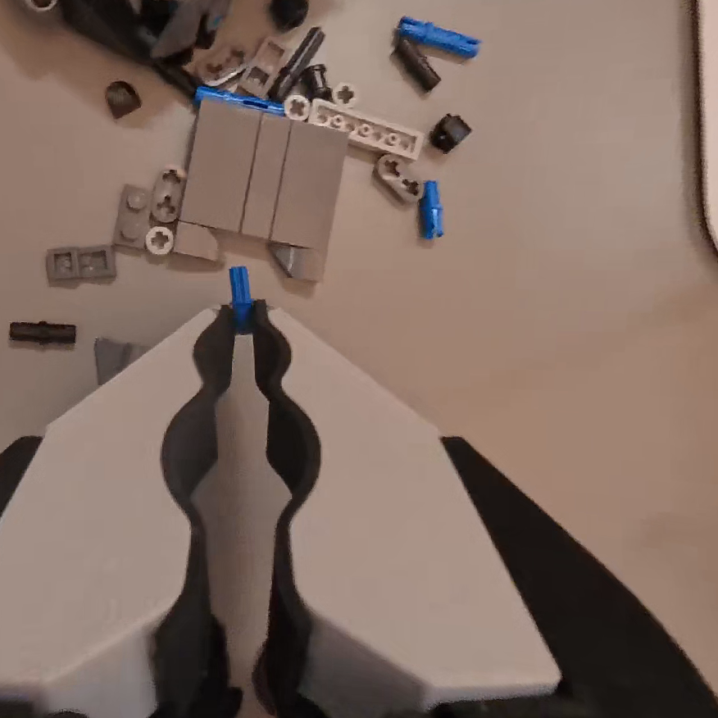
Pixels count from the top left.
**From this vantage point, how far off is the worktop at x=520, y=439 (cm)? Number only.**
20.1

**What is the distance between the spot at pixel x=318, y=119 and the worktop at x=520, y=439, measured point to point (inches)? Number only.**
4.2

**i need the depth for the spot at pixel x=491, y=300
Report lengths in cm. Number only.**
20.0

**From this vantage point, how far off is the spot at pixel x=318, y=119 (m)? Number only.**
0.183

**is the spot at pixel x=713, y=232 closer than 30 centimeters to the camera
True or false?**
True

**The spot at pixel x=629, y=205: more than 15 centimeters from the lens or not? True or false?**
True

